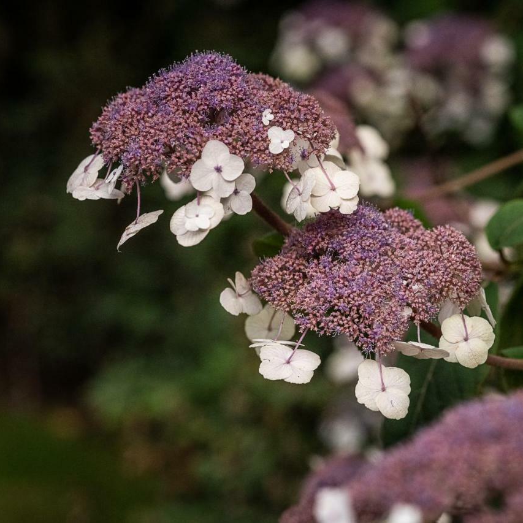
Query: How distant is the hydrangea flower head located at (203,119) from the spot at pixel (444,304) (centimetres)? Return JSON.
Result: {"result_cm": 13.2}
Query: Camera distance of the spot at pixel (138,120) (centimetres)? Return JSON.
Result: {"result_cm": 52.9}
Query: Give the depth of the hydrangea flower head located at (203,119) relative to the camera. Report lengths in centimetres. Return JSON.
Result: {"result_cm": 52.6}
